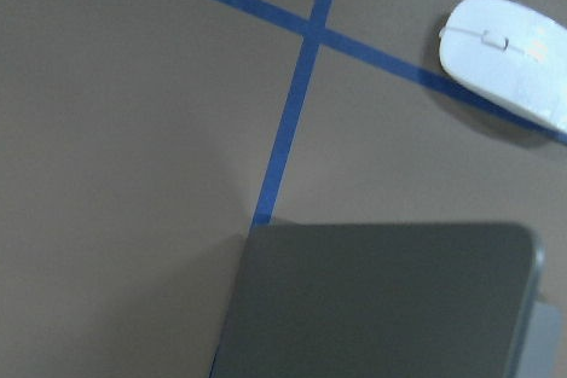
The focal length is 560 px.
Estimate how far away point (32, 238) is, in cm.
28.2
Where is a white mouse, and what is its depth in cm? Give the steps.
Location: (505, 51)
Opposite edges: (498, 103), (545, 16)
Size in the image = √((545 − 498)² + (103 − 16)²) = 99 px
Physical size ≈ 5.9 cm
Distance from the camera = focal length × physical size / size in the image = 560 × 5.9 / 99 = 33.4 cm
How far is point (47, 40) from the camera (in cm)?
28.1
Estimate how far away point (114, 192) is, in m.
0.292
